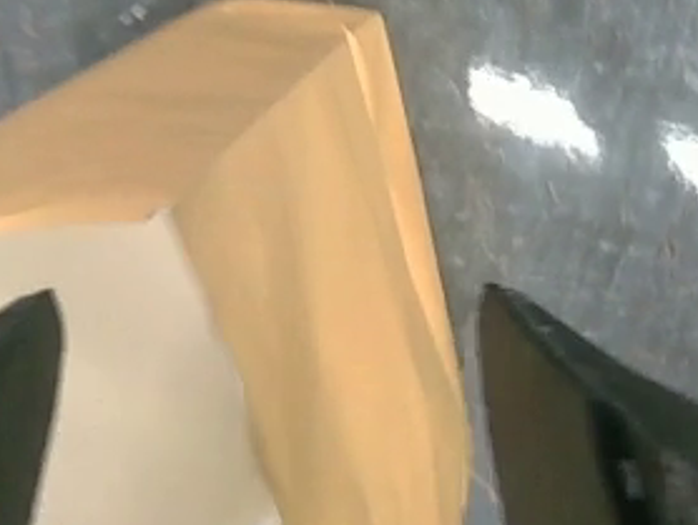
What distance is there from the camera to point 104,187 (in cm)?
17.8

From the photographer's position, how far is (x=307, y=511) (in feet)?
0.691

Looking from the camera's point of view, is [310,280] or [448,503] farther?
[448,503]

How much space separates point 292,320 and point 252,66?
0.097 meters

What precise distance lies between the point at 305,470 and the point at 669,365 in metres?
0.280

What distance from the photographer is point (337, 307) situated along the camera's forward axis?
0.256 meters

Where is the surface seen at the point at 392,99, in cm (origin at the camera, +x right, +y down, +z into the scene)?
(1.7, -6.6, 39.6)

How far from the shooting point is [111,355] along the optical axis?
17.7 centimetres

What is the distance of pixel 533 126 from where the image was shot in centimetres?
41.8

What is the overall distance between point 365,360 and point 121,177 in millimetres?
112

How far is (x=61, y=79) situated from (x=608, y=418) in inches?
15.68

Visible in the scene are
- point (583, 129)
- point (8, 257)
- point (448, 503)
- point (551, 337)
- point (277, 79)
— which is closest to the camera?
point (551, 337)

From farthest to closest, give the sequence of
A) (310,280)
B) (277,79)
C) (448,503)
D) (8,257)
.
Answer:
(448,503), (277,79), (310,280), (8,257)

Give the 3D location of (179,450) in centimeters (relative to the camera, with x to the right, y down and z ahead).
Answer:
(-3.2, 3.5, 18.5)

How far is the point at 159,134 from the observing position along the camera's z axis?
213 mm

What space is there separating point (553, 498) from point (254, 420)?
0.265 ft

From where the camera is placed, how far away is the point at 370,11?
1.329 ft

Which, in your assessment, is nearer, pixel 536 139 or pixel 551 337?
pixel 551 337

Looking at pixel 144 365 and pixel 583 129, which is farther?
pixel 583 129

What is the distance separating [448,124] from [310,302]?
0.694ft

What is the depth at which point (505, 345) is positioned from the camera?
0.132 metres

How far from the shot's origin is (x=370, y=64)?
36.6 cm

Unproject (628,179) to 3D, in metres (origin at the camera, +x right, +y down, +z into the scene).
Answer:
(0.117, -0.035, 0.420)
